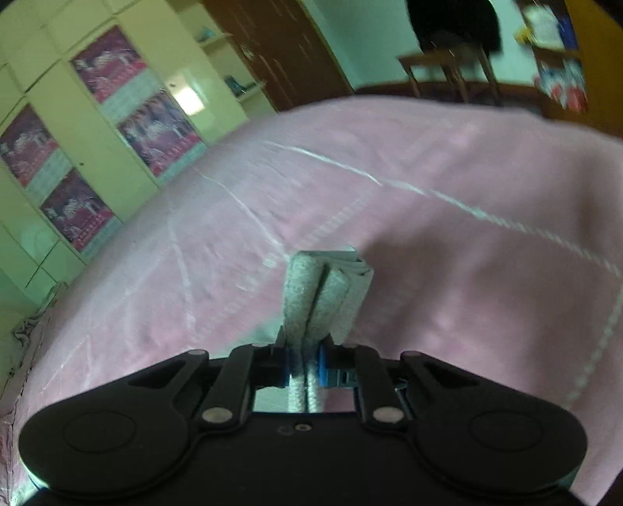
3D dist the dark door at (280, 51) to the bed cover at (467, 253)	231 centimeters.
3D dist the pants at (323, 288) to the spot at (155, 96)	178 centimeters.
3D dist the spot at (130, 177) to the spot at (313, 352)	175 centimeters.
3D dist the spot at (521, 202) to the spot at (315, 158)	29 centimeters.
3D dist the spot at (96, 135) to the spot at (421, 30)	191 centimeters.
